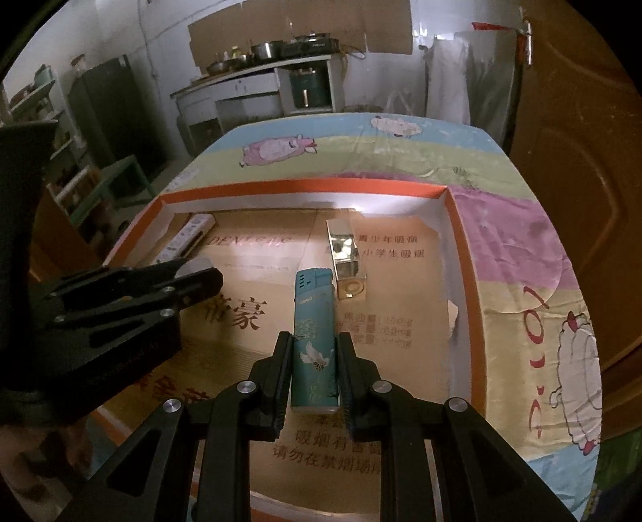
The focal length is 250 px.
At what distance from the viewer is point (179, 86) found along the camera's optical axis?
1.57m

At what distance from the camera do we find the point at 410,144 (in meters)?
0.30

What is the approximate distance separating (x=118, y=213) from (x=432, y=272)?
87.89 inches

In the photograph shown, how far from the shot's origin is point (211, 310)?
0.542ft

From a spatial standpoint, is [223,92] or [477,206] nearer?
[477,206]

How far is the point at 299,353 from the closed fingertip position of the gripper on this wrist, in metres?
0.02

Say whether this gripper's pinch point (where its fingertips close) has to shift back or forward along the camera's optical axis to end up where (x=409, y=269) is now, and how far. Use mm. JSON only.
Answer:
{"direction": "forward", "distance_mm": 34}

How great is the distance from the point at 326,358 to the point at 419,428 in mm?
62

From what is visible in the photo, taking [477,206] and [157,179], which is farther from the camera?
[157,179]

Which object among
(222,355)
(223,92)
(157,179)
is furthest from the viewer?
(157,179)

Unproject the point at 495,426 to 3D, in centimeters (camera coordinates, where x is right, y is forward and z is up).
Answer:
(10.3, 9.4, -8.7)

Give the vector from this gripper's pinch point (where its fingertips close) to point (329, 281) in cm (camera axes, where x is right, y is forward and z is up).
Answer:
(0.7, 1.8, 3.3)

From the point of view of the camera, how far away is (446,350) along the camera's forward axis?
126 mm

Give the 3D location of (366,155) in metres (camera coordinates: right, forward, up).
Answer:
(0.062, 0.281, 0.149)

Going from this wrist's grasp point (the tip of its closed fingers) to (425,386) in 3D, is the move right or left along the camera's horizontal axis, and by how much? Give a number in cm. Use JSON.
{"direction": "right", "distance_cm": 5.9}

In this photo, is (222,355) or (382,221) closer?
(222,355)

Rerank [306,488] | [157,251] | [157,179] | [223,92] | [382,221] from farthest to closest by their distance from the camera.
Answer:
[157,179] > [223,92] > [157,251] > [382,221] > [306,488]

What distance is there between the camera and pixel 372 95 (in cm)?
146.8

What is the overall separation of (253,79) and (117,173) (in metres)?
0.99

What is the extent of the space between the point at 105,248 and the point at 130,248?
161.8cm

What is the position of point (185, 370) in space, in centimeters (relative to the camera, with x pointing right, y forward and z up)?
(-8.9, 14.2, -6.4)

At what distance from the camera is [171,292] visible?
0.11m

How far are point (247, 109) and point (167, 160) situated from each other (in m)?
1.27

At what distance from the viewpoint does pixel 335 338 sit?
0.400 ft

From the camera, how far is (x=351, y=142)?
312 mm

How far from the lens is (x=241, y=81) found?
1165 mm

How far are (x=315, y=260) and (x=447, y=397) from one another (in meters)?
0.13
